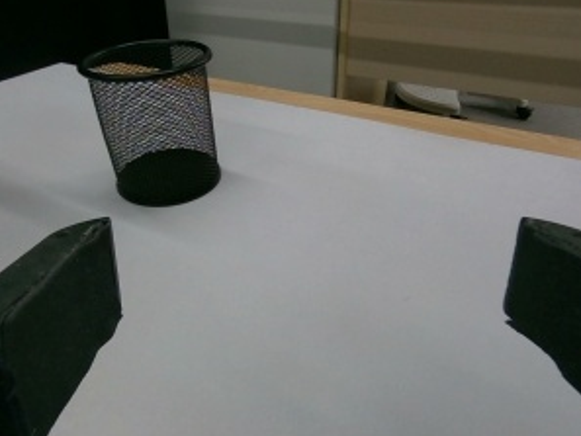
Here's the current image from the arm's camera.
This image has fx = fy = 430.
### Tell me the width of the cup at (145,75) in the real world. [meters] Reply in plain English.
The cup at (145,75) is approximately 0.075 meters in width.

